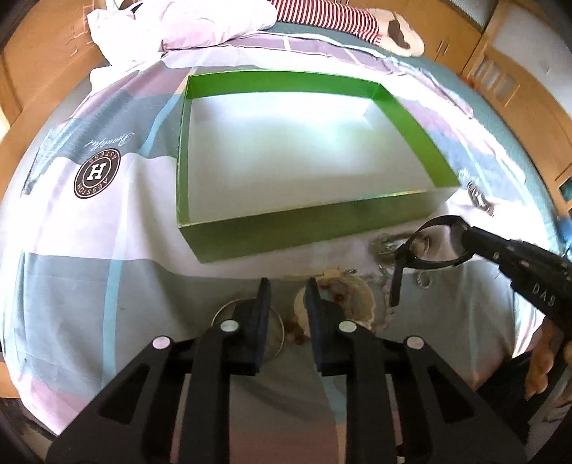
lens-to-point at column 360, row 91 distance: 27.4 centimeters
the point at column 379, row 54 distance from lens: 52.2 centimeters
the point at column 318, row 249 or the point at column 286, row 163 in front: The point at column 318, row 249
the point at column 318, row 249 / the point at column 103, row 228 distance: 22.6 centimeters
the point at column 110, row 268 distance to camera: 16.4 centimeters
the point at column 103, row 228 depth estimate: 17.7 centimeters
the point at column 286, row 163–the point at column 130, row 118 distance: 25.5 centimeters
